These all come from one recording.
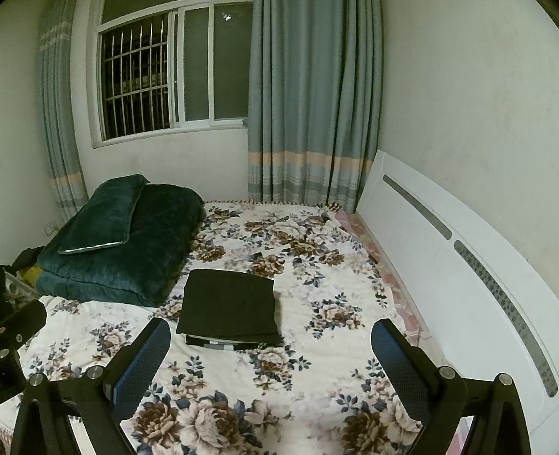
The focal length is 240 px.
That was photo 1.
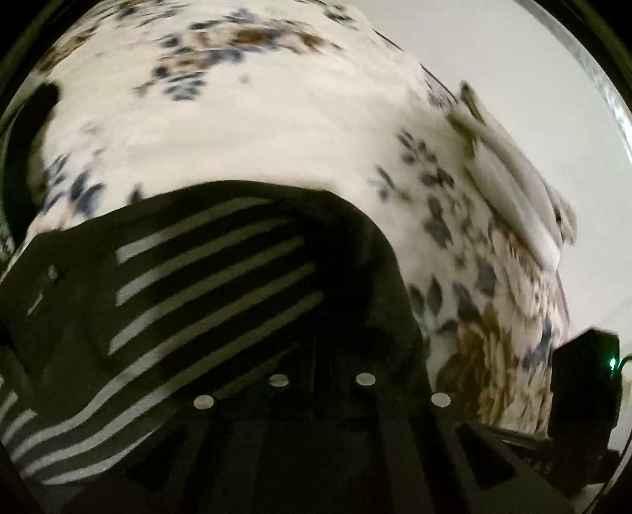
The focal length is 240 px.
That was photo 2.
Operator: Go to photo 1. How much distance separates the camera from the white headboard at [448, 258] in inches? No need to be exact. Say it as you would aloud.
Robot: Thirty-four inches
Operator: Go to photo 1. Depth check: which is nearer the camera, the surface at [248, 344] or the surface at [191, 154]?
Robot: The surface at [248, 344]
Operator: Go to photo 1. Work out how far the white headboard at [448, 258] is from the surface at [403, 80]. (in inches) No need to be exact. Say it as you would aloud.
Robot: Forty-six inches
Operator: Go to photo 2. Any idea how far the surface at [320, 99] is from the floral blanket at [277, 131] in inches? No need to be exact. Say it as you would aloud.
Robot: Three inches
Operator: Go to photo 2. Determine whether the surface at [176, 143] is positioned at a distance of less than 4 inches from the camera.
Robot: No
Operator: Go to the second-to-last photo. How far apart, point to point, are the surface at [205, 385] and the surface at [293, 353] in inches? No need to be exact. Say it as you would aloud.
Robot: Thirteen inches
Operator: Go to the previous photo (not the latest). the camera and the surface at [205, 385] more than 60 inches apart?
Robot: No
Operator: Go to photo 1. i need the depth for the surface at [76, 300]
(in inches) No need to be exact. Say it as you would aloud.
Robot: Thirty-three inches
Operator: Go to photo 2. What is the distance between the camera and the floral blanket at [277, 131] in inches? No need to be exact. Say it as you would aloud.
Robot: Nine inches
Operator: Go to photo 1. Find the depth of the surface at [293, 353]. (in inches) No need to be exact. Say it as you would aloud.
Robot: Thirty inches
